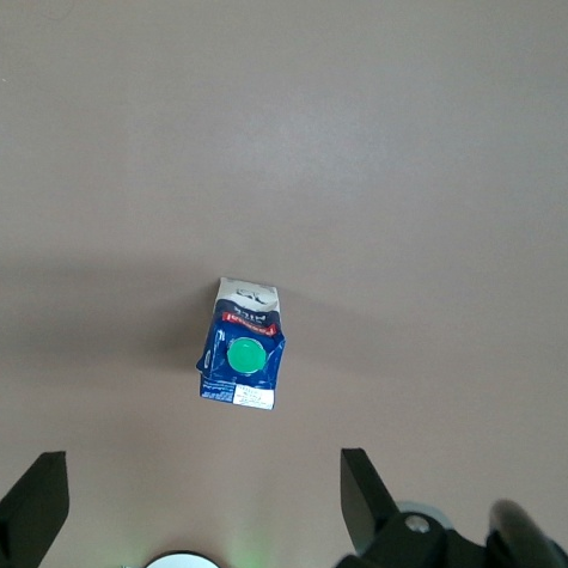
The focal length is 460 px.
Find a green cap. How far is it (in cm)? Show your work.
Position in the image: (246, 355)
Opposite edges: (227, 355), (266, 355)
Apparent span = 266 - 227 = 39 px
Real span ≈ 3.5 cm
Depth = focal length * real span / apparent span = 460 * 3.5 / 39 = 41.3 cm
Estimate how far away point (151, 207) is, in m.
0.596
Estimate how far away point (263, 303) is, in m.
0.538
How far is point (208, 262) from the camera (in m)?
0.611
